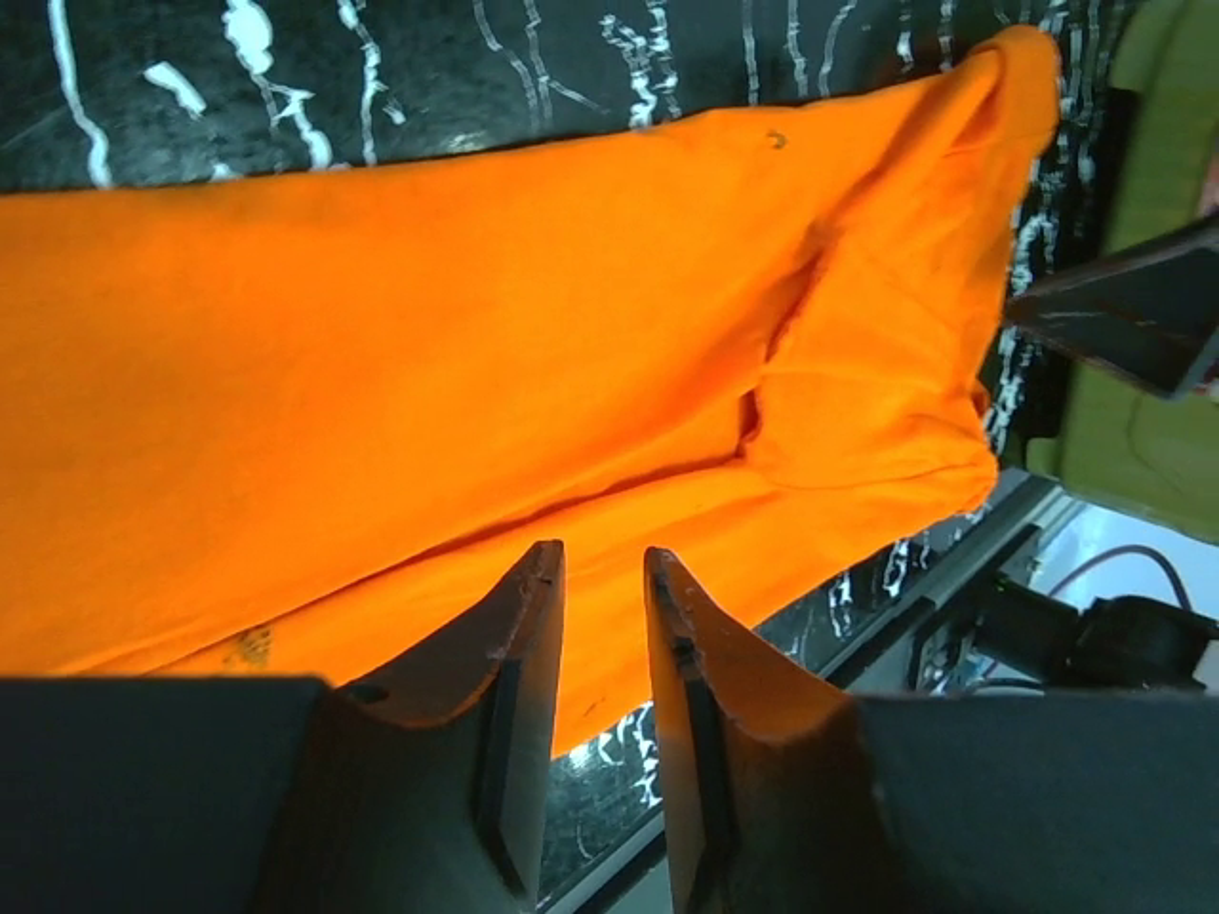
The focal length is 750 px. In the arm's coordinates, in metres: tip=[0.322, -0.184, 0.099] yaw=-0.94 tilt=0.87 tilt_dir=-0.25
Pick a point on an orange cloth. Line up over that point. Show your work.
Orange cloth: pixel (301, 400)
Going straight down, the gripper lands at: (409, 455)
Error right in the picture ≈ -0.027 m
Error up in the picture ≈ 0.021 m
Picture right, in the arm's axes = (cos(yaw), sin(yaw)) = (cos(-0.94), sin(-0.94)) = (0.590, -0.808)
Picture up, in the arm's axes = (-sin(yaw), cos(yaw)) = (0.808, 0.590)
Move = error right × picture right + error up × picture up = -0.027 × (0.590, -0.808) + 0.021 × (0.808, 0.590) = (0.001, 0.034) m
Target = tip + move = (0.322, -0.184) + (0.001, 0.034) = (0.323, -0.150) m
Length of the move = √(0.001² + 0.034²) = 0.034 m
Lined up before the move (within 0.02 m)? 0.034 ≥ 0.02, so no
